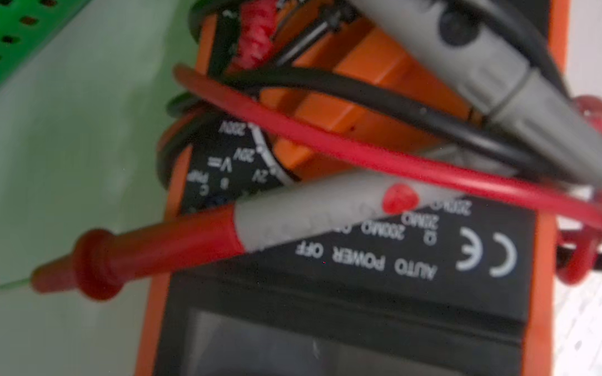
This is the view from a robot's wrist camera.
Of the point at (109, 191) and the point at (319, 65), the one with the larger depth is the point at (109, 191).
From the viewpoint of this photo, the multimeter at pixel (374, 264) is 6.8 cm away.
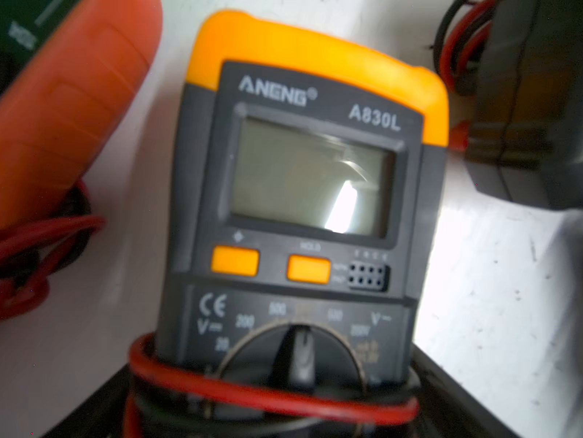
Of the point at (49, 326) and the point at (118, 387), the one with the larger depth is the point at (49, 326).
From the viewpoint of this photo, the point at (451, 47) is 8.4 cm away.
